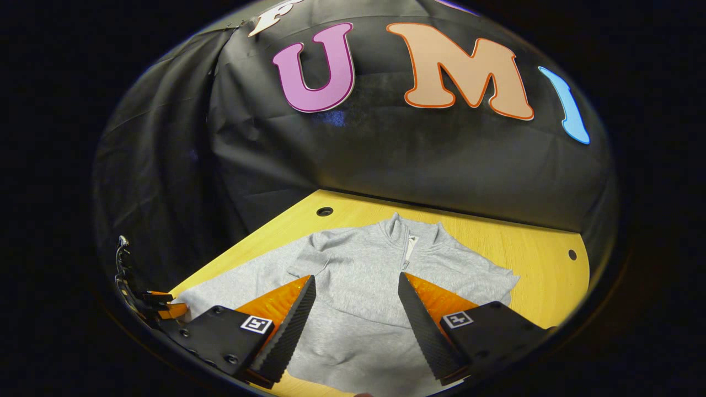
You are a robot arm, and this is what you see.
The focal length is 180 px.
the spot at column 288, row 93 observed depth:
416 millimeters
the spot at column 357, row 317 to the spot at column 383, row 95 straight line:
535 millimeters
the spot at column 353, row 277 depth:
311 millimeters
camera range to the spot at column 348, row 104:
407 millimeters
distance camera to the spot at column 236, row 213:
703 millimeters
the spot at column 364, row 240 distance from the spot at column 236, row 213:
650 millimeters
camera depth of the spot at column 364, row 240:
409 millimeters
